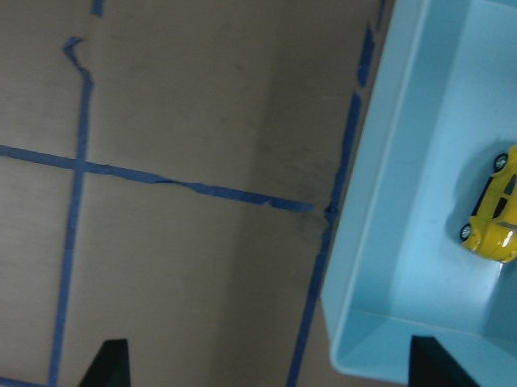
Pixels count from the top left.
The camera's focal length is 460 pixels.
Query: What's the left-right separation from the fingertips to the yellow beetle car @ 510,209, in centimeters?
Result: Maybe 22.0 centimeters right.
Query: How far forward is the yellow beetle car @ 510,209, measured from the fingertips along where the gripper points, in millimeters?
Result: The yellow beetle car @ 510,209 is 224 millimeters ahead.
